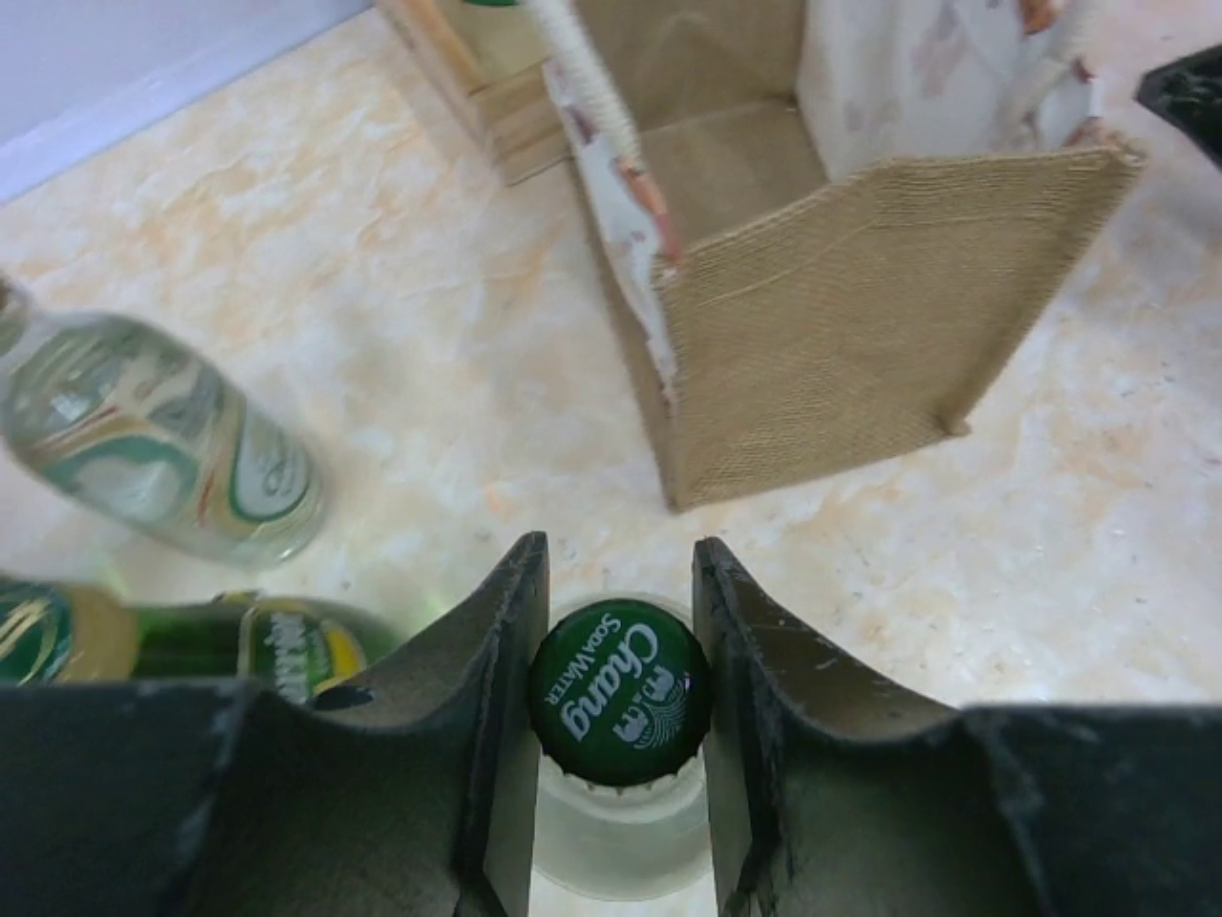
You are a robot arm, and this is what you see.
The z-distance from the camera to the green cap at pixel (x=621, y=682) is 11 cm.
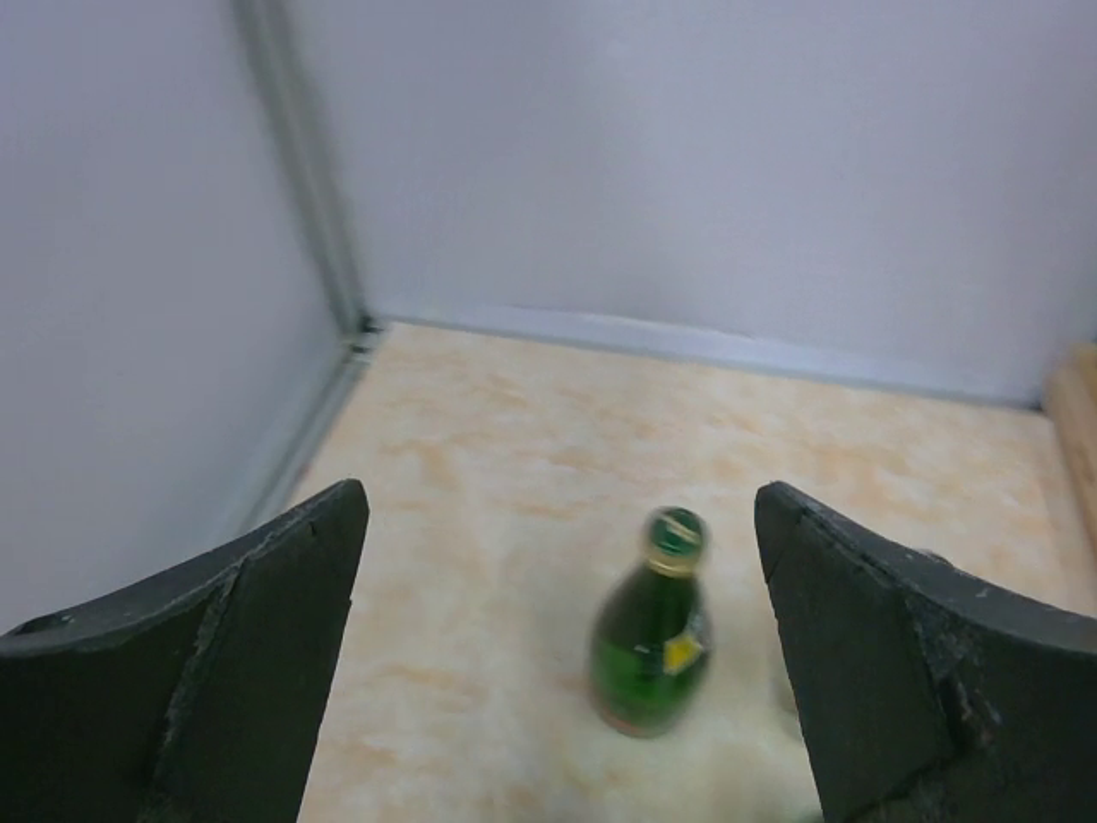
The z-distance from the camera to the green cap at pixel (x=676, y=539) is 28 cm.
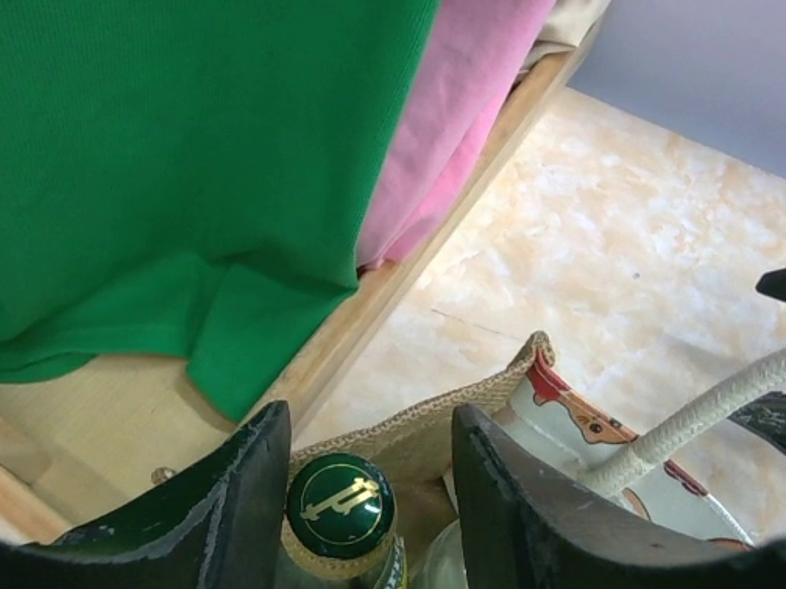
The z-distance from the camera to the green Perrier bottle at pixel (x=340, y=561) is 14 cm.
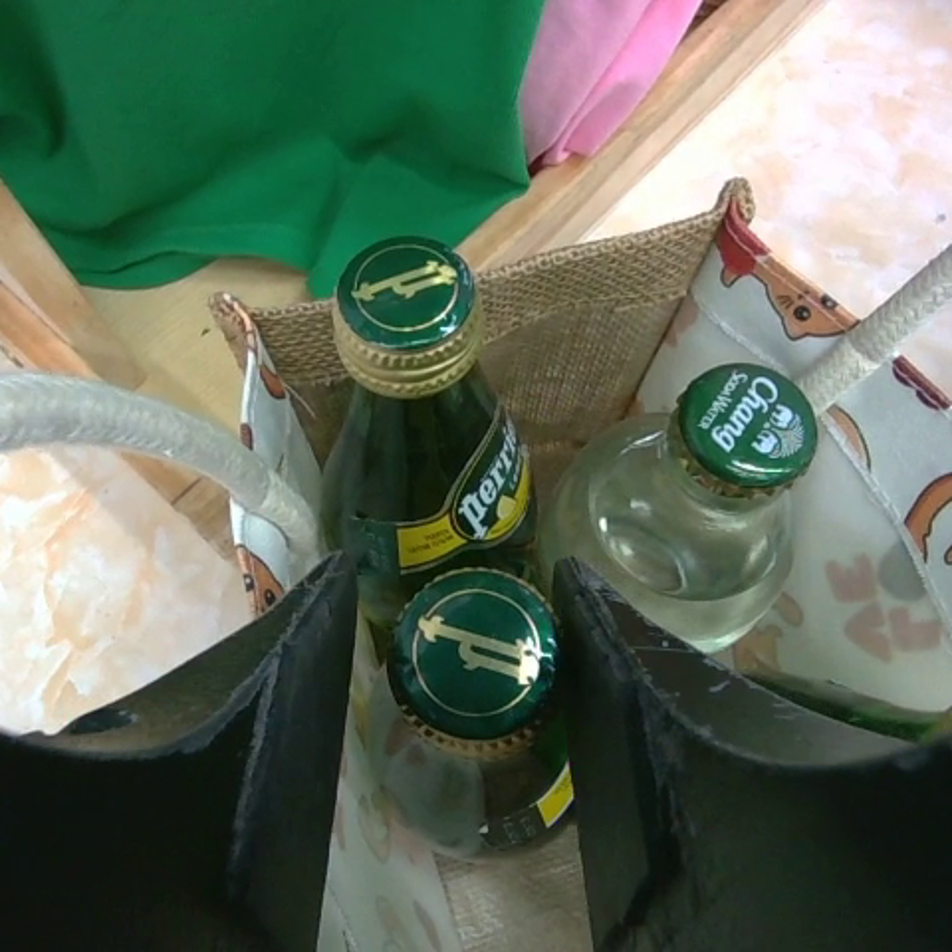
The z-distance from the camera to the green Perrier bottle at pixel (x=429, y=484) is 18 cm.
